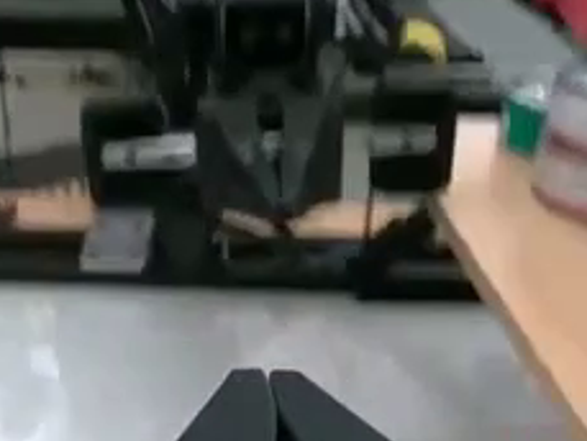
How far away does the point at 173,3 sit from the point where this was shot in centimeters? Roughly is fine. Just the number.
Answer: 54
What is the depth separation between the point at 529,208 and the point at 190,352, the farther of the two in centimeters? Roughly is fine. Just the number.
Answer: 12
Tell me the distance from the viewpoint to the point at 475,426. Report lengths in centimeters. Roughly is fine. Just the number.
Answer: 54
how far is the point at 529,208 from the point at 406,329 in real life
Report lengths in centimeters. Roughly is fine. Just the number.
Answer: 20
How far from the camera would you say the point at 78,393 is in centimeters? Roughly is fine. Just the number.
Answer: 54
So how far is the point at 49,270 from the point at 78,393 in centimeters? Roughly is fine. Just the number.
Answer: 17
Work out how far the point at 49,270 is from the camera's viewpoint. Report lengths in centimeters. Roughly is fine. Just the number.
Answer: 67
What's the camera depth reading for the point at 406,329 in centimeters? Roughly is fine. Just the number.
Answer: 65
